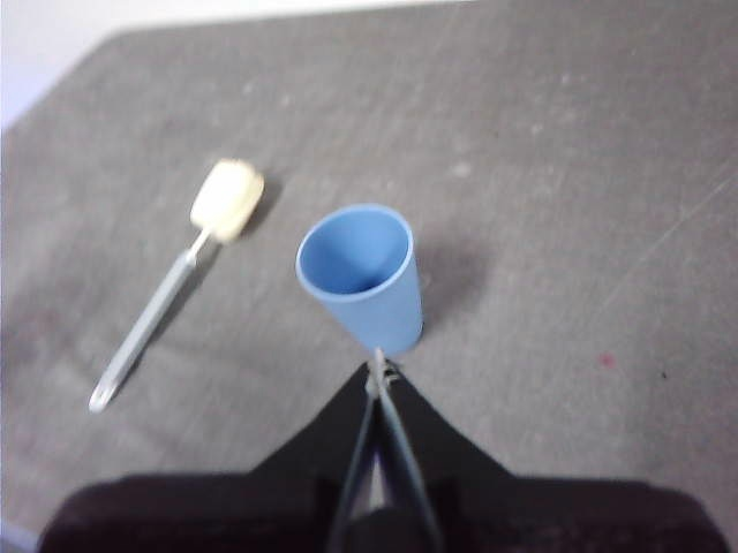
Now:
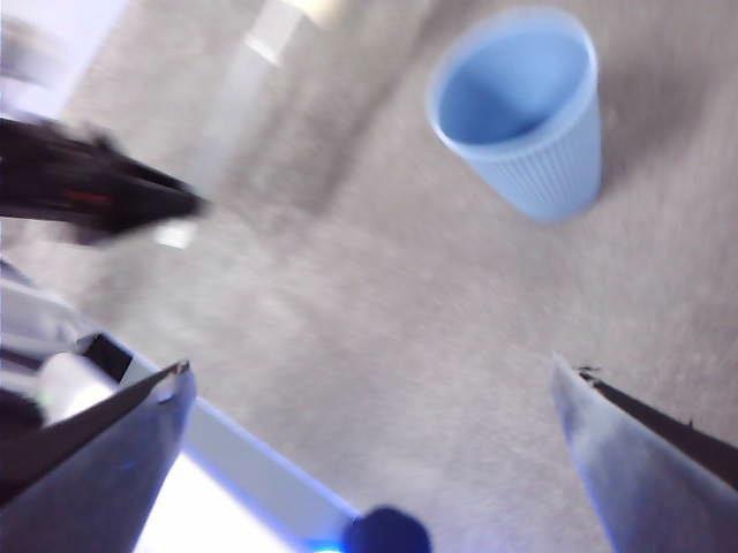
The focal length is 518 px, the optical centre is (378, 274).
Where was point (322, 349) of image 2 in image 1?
hidden
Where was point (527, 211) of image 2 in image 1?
[369, 346]
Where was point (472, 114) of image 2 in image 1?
[326, 270]
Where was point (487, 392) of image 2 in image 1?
hidden
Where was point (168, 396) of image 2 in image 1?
on the gripper
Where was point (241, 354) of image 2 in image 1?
hidden
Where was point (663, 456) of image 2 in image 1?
on the gripper
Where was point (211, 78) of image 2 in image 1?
[79, 228]
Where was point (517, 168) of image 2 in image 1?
[360, 310]
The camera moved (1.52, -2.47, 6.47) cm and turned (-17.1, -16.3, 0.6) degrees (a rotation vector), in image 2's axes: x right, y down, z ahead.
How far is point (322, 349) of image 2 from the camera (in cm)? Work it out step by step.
In image 1: hidden, so can't triangulate
Depth by eye ≈ 39.2 cm
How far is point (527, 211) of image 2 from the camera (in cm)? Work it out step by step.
In image 1: (369, 346)
Lens distortion: small
Without the rotation = (369, 346) rotated by (17.1, 16.3, -0.6) degrees = (521, 188)
Disparity in y = 188 - 211 = -23 px
Pixels from centre = 188 - 274 = -86 px
Depth = (focal length × move down - pixels from centre × move ahead) / disparity = (518 × (-2.47) - (-86) × 6.47) / (-23) = (-1279.46 - (-556.42)) / (-23) = -723.04 / (-23) = 31.4 cm
